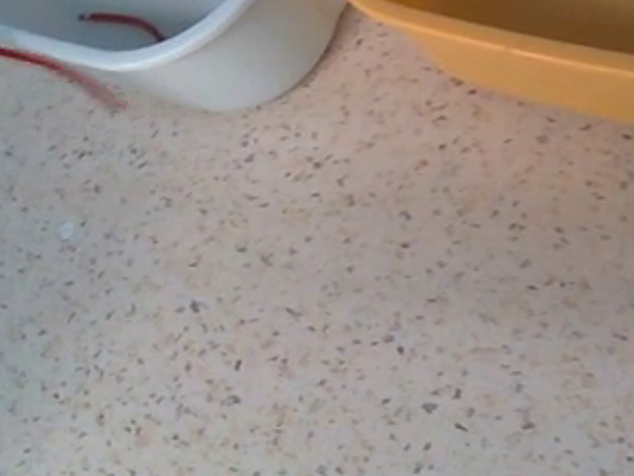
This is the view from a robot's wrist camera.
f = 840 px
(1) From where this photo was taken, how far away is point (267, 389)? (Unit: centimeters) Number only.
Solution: 28.8
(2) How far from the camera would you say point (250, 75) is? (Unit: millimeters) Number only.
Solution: 295
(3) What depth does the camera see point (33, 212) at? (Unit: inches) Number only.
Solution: 14.2
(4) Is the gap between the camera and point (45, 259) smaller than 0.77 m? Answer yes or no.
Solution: yes
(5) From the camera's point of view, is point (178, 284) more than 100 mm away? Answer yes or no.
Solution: yes
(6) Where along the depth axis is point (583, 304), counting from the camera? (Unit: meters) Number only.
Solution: 0.248
